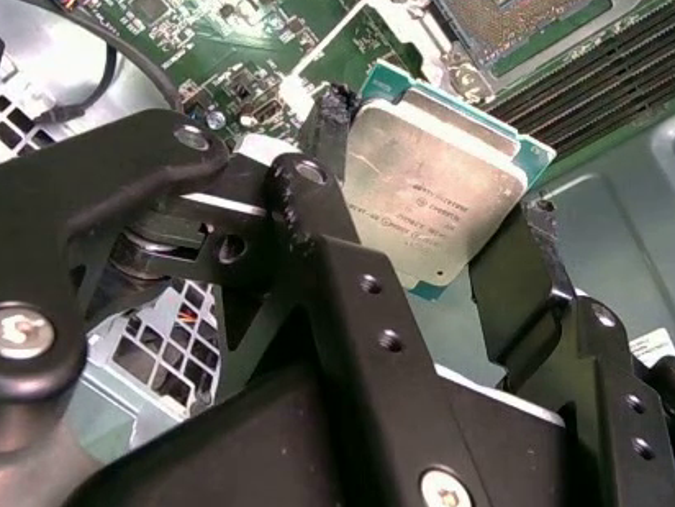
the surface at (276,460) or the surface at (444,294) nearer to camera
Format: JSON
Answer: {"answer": "surface at (276,460)"}
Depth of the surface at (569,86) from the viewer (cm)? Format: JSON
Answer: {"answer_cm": 26.0}
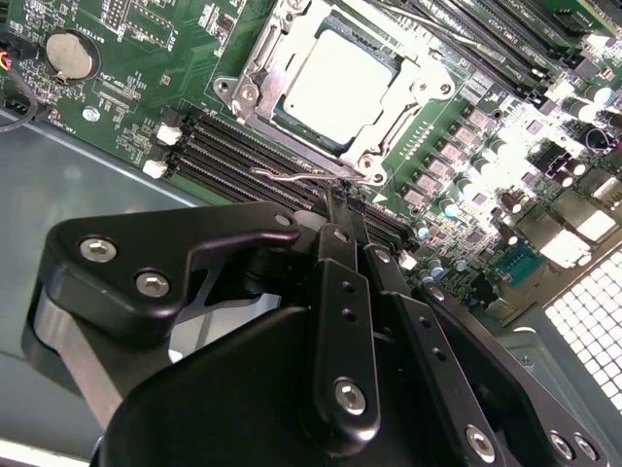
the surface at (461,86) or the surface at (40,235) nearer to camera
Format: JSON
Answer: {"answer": "surface at (461,86)"}
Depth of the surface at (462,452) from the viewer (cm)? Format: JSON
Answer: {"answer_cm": 6.1}
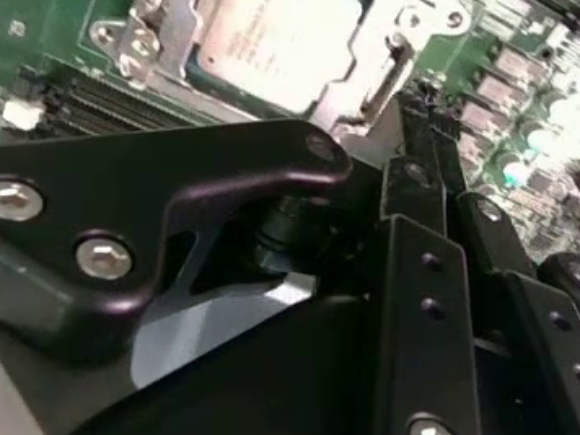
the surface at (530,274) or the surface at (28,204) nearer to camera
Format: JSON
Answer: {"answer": "surface at (28,204)"}
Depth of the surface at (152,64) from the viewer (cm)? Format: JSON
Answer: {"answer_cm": 20.7}
